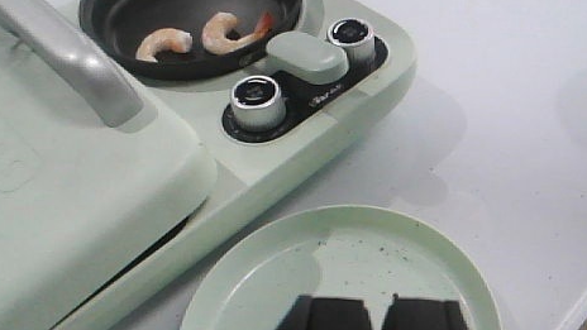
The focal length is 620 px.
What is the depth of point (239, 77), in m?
0.435
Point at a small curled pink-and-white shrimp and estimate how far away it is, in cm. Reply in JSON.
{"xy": [163, 43], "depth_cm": 45.4}
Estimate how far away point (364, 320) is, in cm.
10.6
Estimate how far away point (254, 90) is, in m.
0.396
